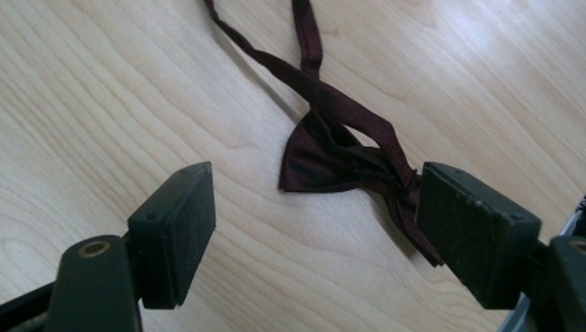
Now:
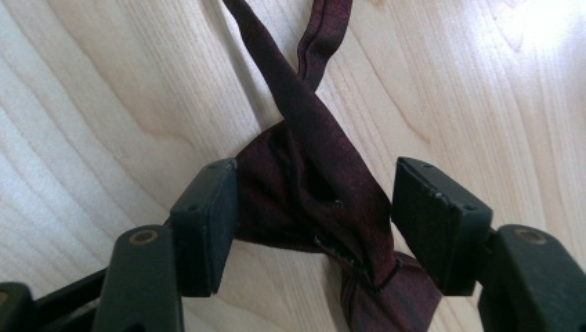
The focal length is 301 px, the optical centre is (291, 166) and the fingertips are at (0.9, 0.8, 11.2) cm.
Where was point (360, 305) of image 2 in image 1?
[405, 219]
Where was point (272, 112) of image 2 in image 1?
[299, 111]
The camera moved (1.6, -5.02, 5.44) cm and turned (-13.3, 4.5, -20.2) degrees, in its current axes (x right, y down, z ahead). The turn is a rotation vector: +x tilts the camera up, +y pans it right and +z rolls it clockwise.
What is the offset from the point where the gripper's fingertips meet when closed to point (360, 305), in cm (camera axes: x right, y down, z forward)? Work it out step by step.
Match in image 1: (405, 219)
Lens distortion: small
With the camera's turn undone = (405, 219) rotated by (13.3, -4.5, 20.2) degrees = (364, 180)
Disparity in y = 180 - 305 = -125 px
Pixels from centre = 180 - 166 = 14 px
Depth = (focal length × move down - pixels from centre × move ahead) / disparity = (301 × (-5.02) - 14 × 5.44) / (-125) = (-1511.02 - 76.16) / (-125) = -1587.18 / (-125) = 12.7 cm
Right of the camera = (x - centre x) × depth / focal length = (360 - 291) × 12.7 / 301 = 2.9 cm
Down from the camera = (y - centre y) × depth / focal length = (305 - 166) × 12.7 / 301 = 5.9 cm
From the fingertips = (right, down, depth) - fingertips = (2.9, 5.9, 12.7) - (0.9, 0.8, 11.2) = (2.0, 5.1, 1.5) cm
Between the fingers? no
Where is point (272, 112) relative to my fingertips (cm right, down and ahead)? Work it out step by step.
Match in image 1: (299, 111)
Lens distortion: small
With the camera's turn undone = (299, 111) rotated by (13.3, -4.5, 20.2) degrees = (308, 38)
Disparity in y = 38 - 112 = -74 px
Pixels from centre = 38 - 166 = -128 px
Depth = (focal length × move down - pixels from centre × move ahead) / disparity = (301 × (-5.02) - (-128) × 5.44) / (-74) = (-1511.02 - (-696.32)) / (-74) = -814.7 / (-74) = 11.0 cm
Right of the camera = (x - centre x) × depth / focal length = (272 - 291) × 11.0 / 301 = -0.7 cm
Down from the camera = (y - centre y) × depth / focal length = (112 - 166) × 11.0 / 301 = -2.0 cm
From the fingertips = (right, down, depth) - fingertips = (-0.7, -2.0, 11.0) - (0.9, 0.8, 11.2) = (-1.6, -2.8, -0.2) cm
Between the fingers? no
